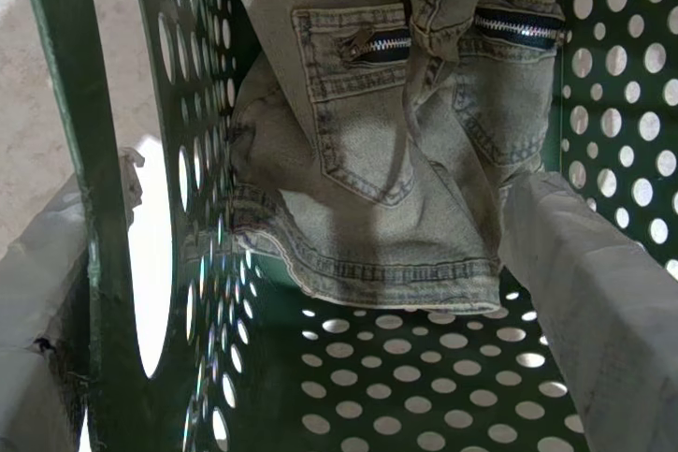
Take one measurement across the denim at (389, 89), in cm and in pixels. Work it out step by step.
Real size ~ 19.2 cm
Endpoints: (240, 89), (551, 89)
Size in pixels = 551 - 240 = 311 px
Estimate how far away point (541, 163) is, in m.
0.41
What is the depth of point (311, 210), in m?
0.36
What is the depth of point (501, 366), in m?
0.30
